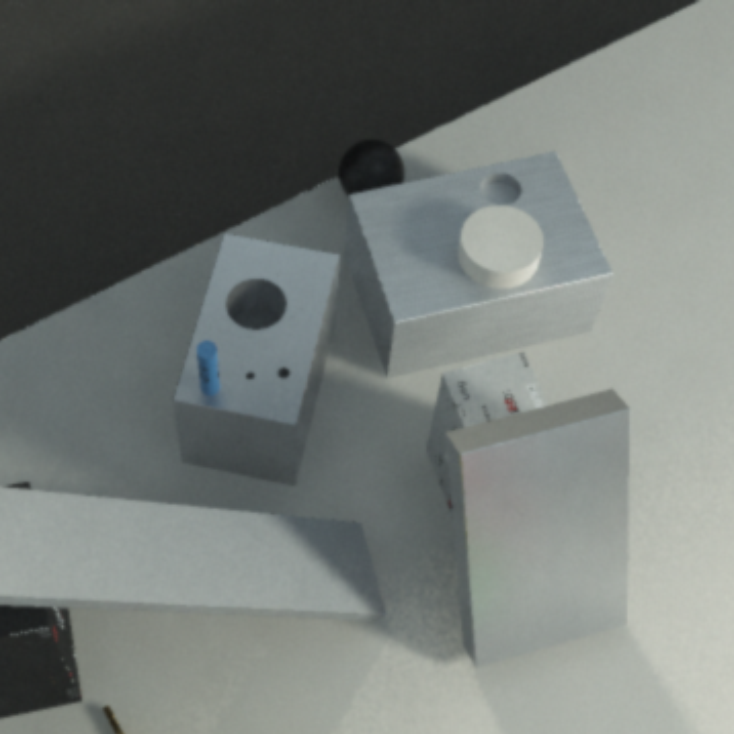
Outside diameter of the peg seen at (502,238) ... 4.3 cm
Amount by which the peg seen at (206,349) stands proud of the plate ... 3.7 cm
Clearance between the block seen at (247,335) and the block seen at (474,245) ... 1.9 cm
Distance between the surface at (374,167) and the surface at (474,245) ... 10.1 cm
